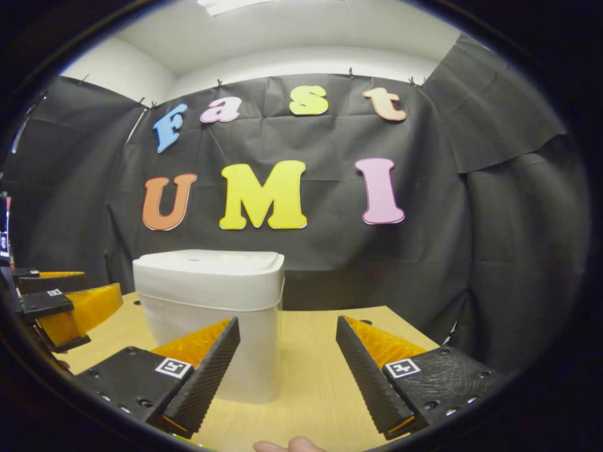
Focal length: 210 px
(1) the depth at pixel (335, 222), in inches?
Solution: 29.2
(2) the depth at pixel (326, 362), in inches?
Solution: 14.2
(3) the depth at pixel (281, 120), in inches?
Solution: 32.1
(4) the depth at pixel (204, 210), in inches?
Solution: 31.2
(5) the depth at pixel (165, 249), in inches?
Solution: 30.3
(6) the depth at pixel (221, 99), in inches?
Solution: 33.6
